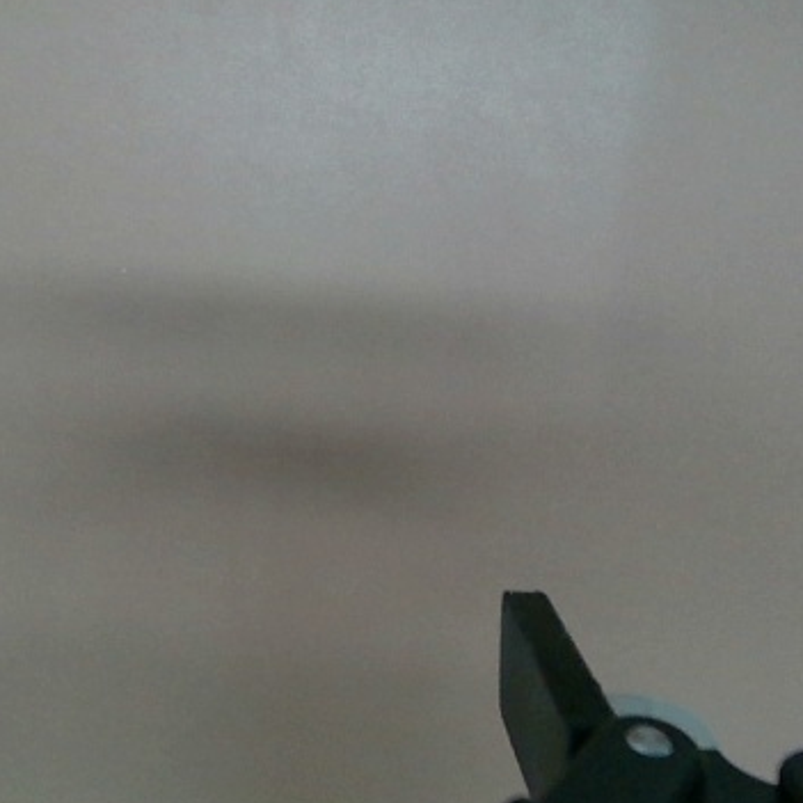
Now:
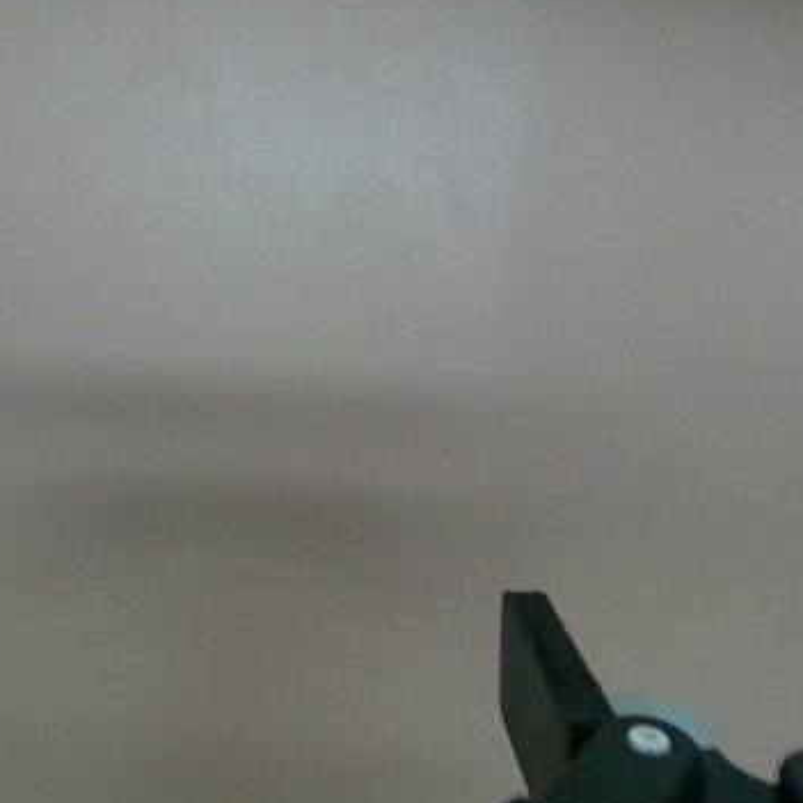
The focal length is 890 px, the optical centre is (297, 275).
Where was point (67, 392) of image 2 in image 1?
[130, 347]
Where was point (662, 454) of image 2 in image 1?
[789, 428]
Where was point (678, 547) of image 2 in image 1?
[802, 531]
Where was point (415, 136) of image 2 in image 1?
[520, 65]
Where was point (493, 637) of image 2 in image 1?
[588, 619]
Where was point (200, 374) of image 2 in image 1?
[273, 329]
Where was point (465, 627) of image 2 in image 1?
[558, 609]
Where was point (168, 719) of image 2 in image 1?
[236, 690]
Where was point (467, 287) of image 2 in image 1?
[574, 238]
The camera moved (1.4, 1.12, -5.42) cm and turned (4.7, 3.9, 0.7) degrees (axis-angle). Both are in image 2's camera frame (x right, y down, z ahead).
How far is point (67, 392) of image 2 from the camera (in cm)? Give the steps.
In image 1: (130, 347)
Lens distortion: small
Corrected for the turn = (130, 347) rotated by (-4.7, -3.9, -0.7) degrees = (66, 425)
Disparity in y = 425 − 392 = 33 px
Pixels from centre = 425 − 275 = 150 px
Depth = (focal length × move down − pixels from centre × move ahead) / disparity = (890 × 1.12 − 150 × (-5.42)) / 33 = (996.8 − (-813)) / 33 = 1809.8 / 33 = 54.8 cm
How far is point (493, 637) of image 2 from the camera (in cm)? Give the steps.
In image 1: (588, 619)
Lens distortion: small
Corrected for the turn = (588, 619) rotated by (-4.7, -3.9, -0.7) degrees = (536, 695)
Disparity in y = 695 − 637 = 58 px
Pixels from centre = 695 − 275 = 420 px
Depth = (focal length × move down − pixels from centre × move ahead) / disparity = (890 × 1.12 − 420 × (-5.42)) / 58 = (996.8 − (-2276.4)) / 58 = 3273.2 / 58 = 56.4 cm
